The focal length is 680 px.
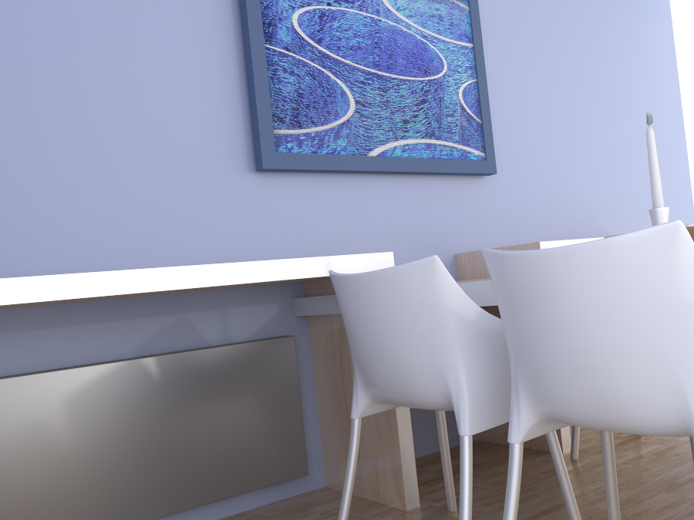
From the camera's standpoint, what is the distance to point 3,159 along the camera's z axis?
201 cm

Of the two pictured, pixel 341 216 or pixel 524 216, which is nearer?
pixel 341 216

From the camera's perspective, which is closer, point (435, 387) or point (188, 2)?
point (435, 387)

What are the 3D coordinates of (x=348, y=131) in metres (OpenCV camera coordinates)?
(0.00, -0.51, 2.70)

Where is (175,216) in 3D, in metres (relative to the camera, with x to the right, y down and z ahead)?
(-0.58, -0.15, 2.31)

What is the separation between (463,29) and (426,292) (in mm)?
1942

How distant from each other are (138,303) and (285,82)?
0.98m

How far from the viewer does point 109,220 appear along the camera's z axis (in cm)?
218

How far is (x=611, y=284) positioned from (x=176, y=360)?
1.43 m

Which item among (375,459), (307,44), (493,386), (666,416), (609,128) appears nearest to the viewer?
(666,416)

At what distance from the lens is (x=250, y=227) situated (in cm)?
248

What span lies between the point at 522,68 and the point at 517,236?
2.84ft

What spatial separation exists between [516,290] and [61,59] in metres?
1.60

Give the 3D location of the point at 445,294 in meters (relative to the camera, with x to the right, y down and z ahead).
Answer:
(0.23, 0.08, 1.61)

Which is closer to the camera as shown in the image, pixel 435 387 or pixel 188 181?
pixel 435 387

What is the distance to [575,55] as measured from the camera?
12.4ft

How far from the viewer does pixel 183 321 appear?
7.52 ft

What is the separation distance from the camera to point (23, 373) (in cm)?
198

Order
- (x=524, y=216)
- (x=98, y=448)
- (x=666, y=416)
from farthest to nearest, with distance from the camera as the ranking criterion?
(x=524, y=216) > (x=98, y=448) > (x=666, y=416)

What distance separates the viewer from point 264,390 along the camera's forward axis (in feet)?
7.74

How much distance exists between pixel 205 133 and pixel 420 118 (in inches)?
38.9

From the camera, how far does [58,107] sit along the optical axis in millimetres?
2116

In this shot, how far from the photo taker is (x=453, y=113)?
10.1ft
